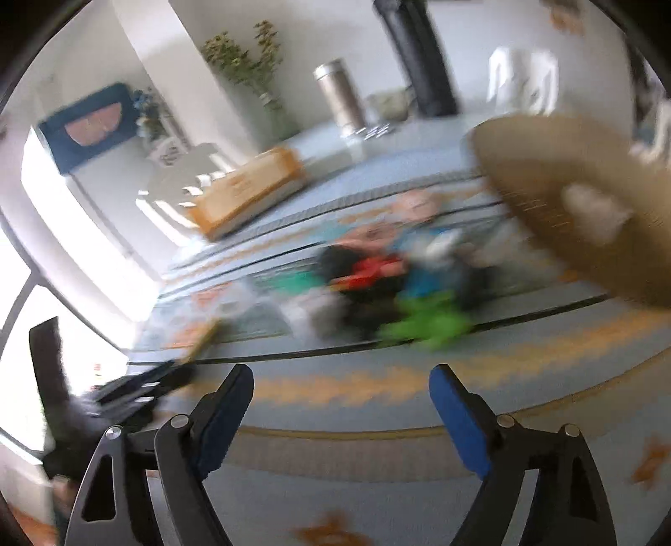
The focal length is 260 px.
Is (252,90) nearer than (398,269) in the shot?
No

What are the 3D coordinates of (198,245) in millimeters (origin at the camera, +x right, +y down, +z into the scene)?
(-262, -99, 426)

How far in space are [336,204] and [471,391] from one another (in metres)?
0.264

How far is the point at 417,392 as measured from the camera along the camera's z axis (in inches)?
5.37

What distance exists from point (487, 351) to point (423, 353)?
4.1 centimetres

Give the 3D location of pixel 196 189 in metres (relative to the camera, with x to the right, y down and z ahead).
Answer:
(-0.445, -0.341, 0.670)

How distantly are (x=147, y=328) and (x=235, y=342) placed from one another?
22.3 cm

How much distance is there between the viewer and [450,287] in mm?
137

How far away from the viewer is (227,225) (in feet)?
1.199

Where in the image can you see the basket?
(579, 210)

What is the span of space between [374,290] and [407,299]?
0.082 ft

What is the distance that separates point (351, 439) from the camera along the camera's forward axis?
133 millimetres

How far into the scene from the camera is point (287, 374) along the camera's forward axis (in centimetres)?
18.0

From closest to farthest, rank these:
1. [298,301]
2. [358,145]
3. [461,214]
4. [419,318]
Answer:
[419,318] < [298,301] < [461,214] < [358,145]

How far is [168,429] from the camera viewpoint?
0.203ft

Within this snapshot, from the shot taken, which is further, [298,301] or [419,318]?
[298,301]

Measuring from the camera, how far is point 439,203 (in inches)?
9.38

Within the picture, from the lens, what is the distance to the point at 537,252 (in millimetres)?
157
